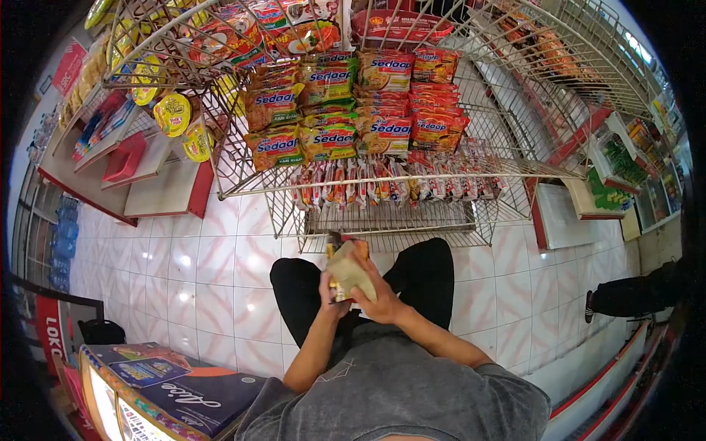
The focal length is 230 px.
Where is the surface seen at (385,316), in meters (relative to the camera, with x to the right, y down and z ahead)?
(0.060, 0.170, 0.396)

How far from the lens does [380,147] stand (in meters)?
0.509

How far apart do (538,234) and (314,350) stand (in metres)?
1.480

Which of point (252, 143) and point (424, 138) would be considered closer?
point (252, 143)

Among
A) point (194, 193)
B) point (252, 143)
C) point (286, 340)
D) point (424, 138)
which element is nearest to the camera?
point (252, 143)

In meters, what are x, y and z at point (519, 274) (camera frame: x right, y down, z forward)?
(0.996, 0.293, 1.065)

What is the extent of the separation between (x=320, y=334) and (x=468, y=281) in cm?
94.6

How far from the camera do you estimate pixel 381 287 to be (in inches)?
16.24

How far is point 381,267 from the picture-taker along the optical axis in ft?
3.605

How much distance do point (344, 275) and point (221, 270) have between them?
104.8cm

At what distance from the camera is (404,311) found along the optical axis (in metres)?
0.408

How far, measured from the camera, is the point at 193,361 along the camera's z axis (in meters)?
0.851

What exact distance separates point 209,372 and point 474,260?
1.478 m

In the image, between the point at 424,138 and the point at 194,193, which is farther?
the point at 194,193

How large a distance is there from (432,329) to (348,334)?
0.225 m

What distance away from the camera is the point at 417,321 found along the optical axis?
15.65 inches

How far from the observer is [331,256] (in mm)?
442

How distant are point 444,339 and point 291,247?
3.104 ft

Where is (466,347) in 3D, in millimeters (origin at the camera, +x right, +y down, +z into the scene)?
(233, 251, 375)

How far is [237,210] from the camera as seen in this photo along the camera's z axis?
1.220 m

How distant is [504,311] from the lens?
990 millimetres

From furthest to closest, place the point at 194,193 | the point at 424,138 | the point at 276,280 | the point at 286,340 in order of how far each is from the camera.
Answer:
the point at 194,193, the point at 286,340, the point at 276,280, the point at 424,138
